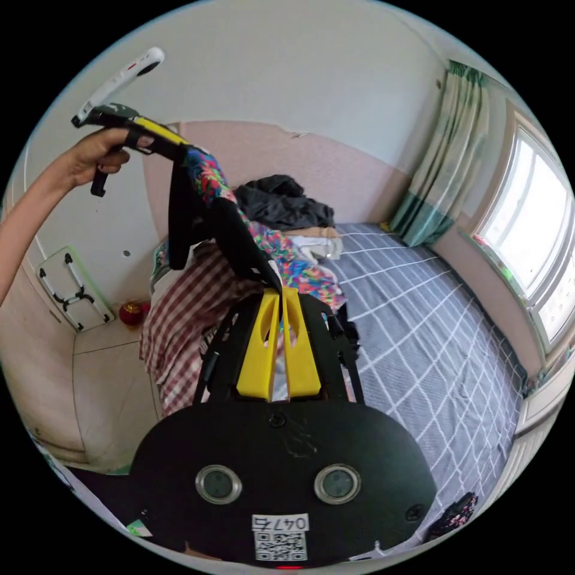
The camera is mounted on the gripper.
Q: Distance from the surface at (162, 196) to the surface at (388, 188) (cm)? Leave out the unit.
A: 147.8
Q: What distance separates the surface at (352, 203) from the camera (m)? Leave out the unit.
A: 1.034
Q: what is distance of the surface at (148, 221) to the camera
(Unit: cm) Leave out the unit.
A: 57.9
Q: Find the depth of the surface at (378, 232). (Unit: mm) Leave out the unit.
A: 1163
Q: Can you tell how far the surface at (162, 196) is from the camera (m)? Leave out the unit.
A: 0.537
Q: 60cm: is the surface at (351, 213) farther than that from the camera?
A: yes
